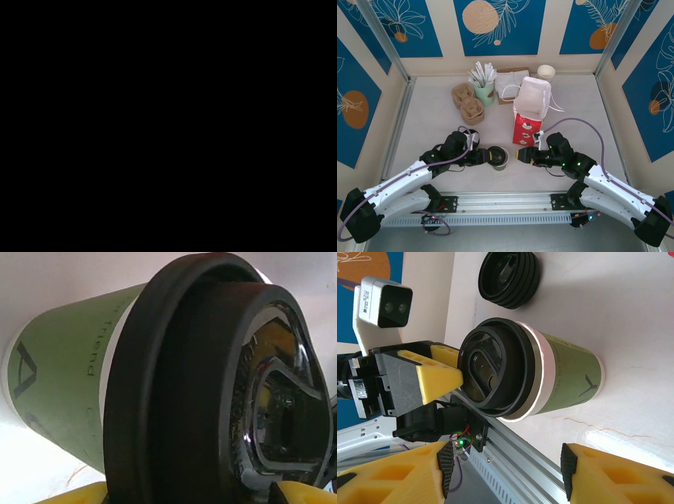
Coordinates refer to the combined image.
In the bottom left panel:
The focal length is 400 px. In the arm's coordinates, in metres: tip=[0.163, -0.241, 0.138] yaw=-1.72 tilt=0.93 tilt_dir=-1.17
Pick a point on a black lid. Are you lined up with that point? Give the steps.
Black lid: at (197, 414)
Where the gripper would land if lowered vertically: (194, 500)
Gap right in the picture ≈ -0.006 m
Gap up in the picture ≈ 0.022 m
Picture right, in the arm's axes = (cos(yaw), sin(yaw)) = (cos(-1.72), sin(-1.72)) = (-0.149, -0.989)
Picture up, in the arm's axes = (-sin(yaw), cos(yaw)) = (0.989, -0.149)
Move = gap right × picture right + gap up × picture up = -0.006 × (-0.149, -0.989) + 0.022 × (0.989, -0.149) = (0.023, 0.003) m
Goal = tip + move = (0.163, -0.241) + (0.023, 0.003) = (0.186, -0.238) m
Length of the move = √(0.023² + 0.003²) = 0.023 m
Lined up (within 0.02 m)? 0.023 ≥ 0.02, so no
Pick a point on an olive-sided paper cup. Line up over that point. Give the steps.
Olive-sided paper cup: at (66, 374)
Where the gripper would land if lowered vertically: (194, 500)
Gap right in the picture ≈ -0.002 m
Gap up in the picture ≈ 0.028 m
Picture right, in the arm's axes = (cos(yaw), sin(yaw)) = (cos(-1.72), sin(-1.72)) = (-0.149, -0.989)
Picture up, in the arm's axes = (-sin(yaw), cos(yaw)) = (0.989, -0.149)
Move = gap right × picture right + gap up × picture up = -0.002 × (-0.149, -0.989) + 0.028 × (0.989, -0.149) = (0.028, -0.002) m
Goal = tip + move = (0.163, -0.241) + (0.028, -0.002) = (0.191, -0.243) m
Length of the move = √(0.028² + (-0.002)²) = 0.028 m
Lined up before the move (within 0.02 m)? 0.028 ≥ 0.02, so no
